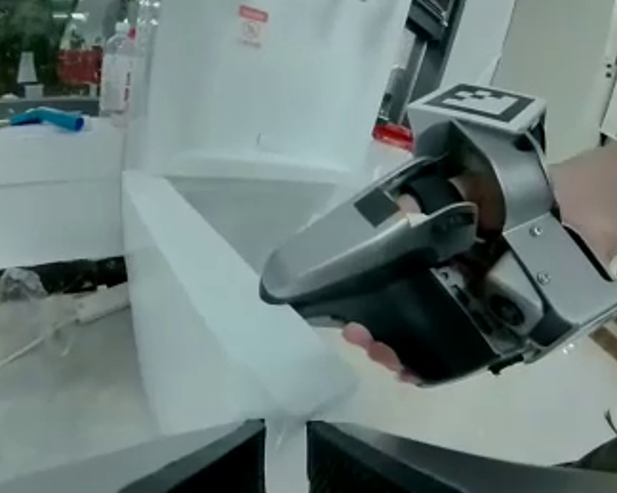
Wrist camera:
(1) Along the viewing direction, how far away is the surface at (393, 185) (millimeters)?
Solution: 143
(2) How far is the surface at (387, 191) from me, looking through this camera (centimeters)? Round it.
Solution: 14
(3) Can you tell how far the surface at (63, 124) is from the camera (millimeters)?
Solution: 452
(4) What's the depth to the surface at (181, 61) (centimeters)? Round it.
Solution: 24
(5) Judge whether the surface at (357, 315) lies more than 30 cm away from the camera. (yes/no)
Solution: no
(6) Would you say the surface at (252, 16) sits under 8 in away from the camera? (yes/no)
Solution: no
